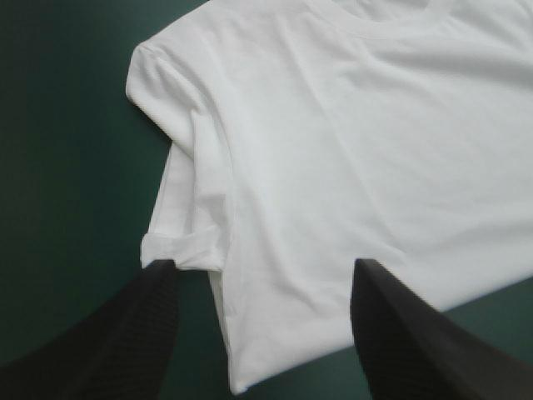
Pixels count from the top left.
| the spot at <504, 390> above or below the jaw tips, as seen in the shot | below |
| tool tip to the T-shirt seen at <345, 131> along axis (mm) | 244 |
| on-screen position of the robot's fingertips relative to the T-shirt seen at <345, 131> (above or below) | below |
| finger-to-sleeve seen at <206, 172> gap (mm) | 212 |
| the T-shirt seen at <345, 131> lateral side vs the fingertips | right |
